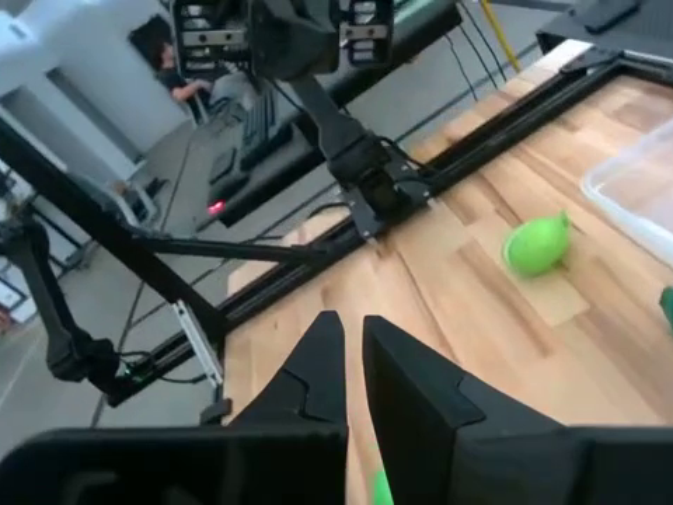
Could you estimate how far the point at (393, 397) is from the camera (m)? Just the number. 0.079
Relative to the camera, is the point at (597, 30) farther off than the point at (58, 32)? nope
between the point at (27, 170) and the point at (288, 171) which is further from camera point at (288, 171)
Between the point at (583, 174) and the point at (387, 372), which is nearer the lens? point at (387, 372)
